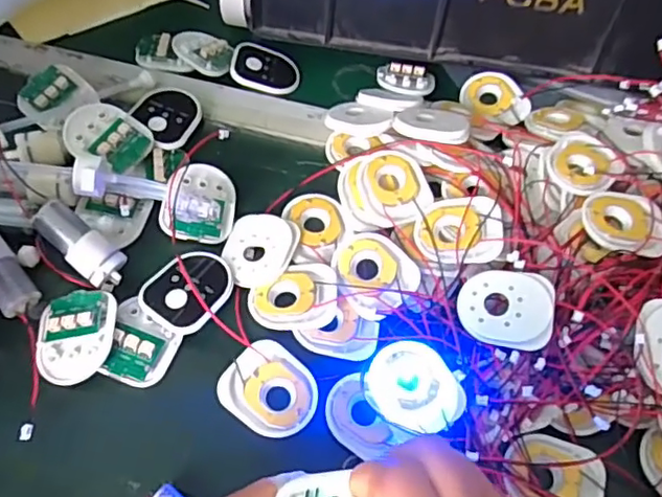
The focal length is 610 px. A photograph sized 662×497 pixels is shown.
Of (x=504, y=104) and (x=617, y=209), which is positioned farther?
(x=504, y=104)

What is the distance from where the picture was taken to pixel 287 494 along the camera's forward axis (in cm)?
25.0

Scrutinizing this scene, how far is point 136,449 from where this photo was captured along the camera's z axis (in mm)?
349

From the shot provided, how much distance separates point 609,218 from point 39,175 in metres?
0.393

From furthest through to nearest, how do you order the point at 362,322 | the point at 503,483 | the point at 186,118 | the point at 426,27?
the point at 426,27, the point at 186,118, the point at 362,322, the point at 503,483

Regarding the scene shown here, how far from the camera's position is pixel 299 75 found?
0.524 m

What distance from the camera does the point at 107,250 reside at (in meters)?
0.385

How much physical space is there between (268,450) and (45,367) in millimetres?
141

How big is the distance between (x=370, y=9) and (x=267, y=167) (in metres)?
0.164

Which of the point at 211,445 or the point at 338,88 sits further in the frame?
the point at 338,88

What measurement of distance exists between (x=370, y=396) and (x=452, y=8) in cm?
31.6

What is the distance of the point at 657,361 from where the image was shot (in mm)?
370

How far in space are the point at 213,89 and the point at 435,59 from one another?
7.47 inches

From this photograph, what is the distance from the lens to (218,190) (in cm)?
43.2

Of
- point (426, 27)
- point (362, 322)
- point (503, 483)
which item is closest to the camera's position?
point (503, 483)

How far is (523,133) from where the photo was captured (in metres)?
0.490

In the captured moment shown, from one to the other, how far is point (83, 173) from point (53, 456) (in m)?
0.170

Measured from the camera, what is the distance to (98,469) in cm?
34.3

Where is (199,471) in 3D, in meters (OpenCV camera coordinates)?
(-0.075, 0.127, 0.349)

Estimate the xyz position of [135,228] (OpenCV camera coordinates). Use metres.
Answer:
(-0.136, -0.014, 0.424)

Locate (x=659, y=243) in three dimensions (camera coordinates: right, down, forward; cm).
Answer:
(22.0, -0.4, 40.6)

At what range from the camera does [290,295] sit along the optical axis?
1.334ft
